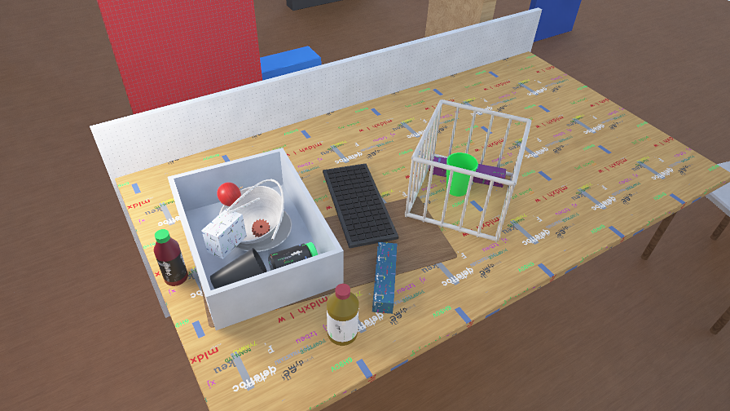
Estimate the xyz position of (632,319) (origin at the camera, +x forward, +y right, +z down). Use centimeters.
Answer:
(200.6, 101.9, 43.3)

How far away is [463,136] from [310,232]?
63.6 cm

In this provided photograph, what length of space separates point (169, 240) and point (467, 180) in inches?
30.25

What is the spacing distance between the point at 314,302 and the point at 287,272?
12.5 cm

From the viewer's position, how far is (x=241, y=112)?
1.568 m

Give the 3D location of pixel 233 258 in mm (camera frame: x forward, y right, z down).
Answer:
(1279, -319, 128)

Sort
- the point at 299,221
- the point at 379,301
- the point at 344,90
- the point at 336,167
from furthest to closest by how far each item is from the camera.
the point at 344,90, the point at 336,167, the point at 299,221, the point at 379,301

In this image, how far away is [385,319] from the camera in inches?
46.17

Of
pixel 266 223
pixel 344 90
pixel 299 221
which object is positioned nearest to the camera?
pixel 266 223

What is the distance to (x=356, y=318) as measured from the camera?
1.080 metres

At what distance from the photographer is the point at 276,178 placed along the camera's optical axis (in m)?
1.452

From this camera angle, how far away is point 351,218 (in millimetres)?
1371

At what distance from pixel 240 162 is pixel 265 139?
0.287 metres

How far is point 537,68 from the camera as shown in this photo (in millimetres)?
2017

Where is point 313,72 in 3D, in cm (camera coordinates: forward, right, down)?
(161.9, -15.9, -40.7)

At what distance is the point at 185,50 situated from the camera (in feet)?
7.017

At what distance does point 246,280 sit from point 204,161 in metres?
0.588

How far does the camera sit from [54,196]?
7.813 ft

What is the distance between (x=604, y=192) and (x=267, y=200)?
3.104ft

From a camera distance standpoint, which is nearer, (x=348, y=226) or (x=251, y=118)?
(x=348, y=226)

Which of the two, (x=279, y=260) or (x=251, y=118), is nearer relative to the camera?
(x=279, y=260)

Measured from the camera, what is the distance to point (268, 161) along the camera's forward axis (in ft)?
4.597
